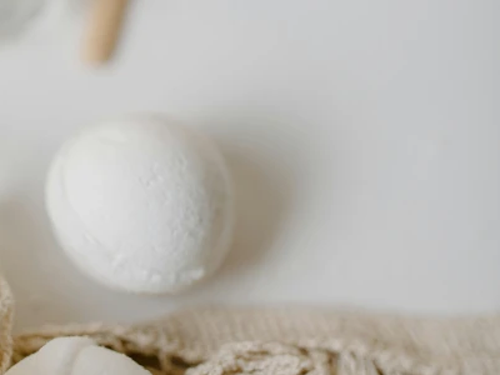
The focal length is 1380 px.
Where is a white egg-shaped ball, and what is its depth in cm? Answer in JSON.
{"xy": [141, 205], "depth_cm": 43.6}
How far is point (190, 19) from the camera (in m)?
0.524
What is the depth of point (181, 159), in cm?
44.5
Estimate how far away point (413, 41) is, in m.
0.515
